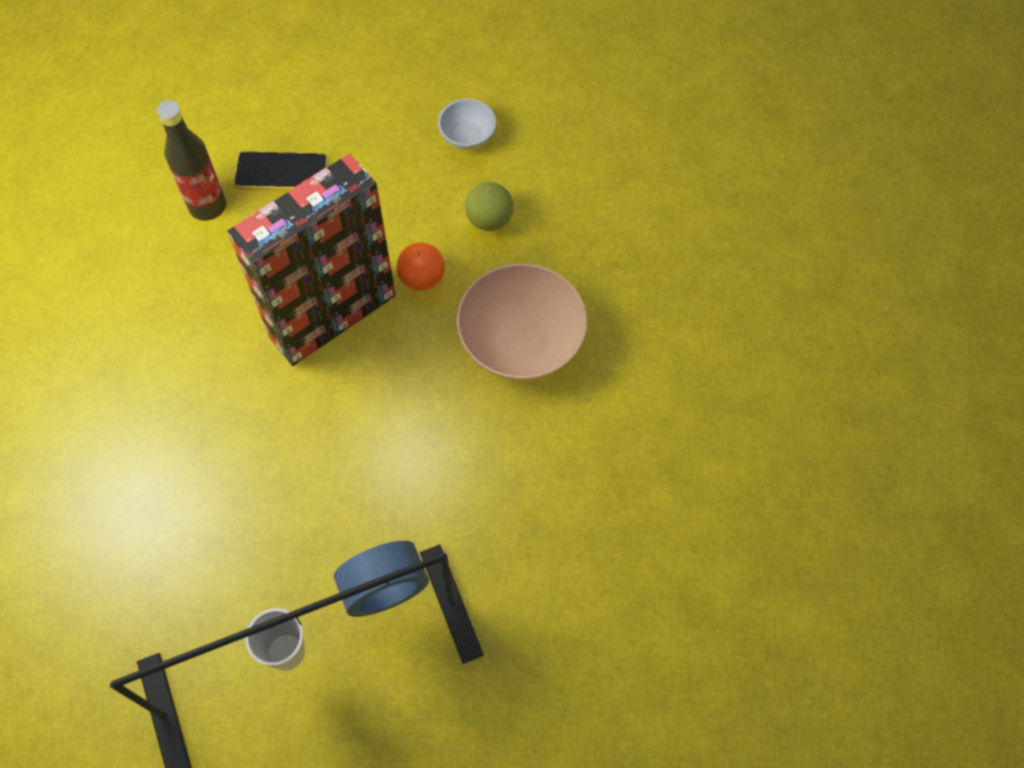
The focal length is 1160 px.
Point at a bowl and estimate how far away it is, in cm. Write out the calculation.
Position in the image: (521, 321)
Opposite edges: (457, 322), (586, 322)
Apparent size = 586 − 457 = 129 px
Actual size ≈ 18.5 cm
Depth = focal length × actual size / apparent size = 1160 × 18.5 / 129 = 166.4 cm
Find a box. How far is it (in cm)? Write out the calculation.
Position in the image: (317, 258)
Opposite edges: (255, 301), (382, 221)
Apparent size = √((382 − 255)² + (301 − 221)²) = 150 px
Actual size ≈ 19.9 cm
Depth = focal length × actual size / apparent size = 1160 × 19.9 / 150 = 153.9 cm
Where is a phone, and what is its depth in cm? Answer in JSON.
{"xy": [276, 169], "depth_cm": 181.8}
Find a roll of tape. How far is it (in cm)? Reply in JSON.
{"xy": [377, 568], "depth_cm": 135.3}
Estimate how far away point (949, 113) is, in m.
1.883
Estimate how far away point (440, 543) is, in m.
1.569
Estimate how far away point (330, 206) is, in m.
1.452
